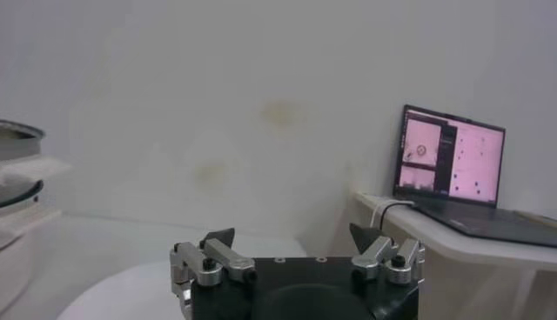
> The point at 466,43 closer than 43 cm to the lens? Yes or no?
no
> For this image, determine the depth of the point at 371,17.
about 72.9 cm
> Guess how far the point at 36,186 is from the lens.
about 37.6 cm
